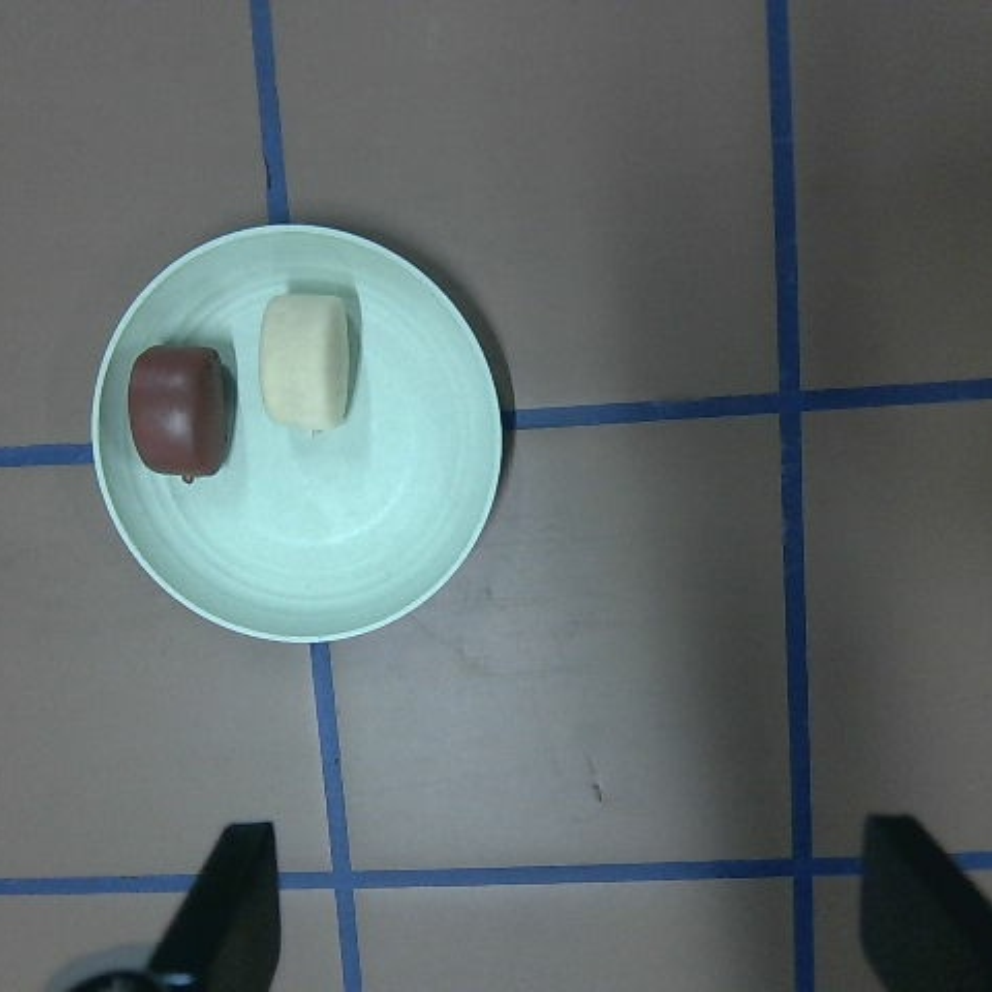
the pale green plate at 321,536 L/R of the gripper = left
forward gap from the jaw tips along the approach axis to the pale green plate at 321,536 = 0.329 metres
